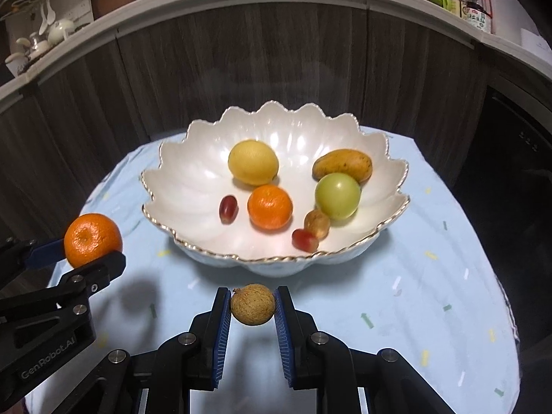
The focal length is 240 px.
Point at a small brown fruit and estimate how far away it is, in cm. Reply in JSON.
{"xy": [253, 304], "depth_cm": 10.9}
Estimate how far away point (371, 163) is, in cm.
23.9
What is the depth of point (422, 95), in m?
0.421
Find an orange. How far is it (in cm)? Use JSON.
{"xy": [93, 235], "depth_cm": 13.6}
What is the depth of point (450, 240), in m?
0.201
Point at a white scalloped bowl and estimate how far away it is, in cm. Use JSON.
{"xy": [192, 179], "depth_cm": 29.1}
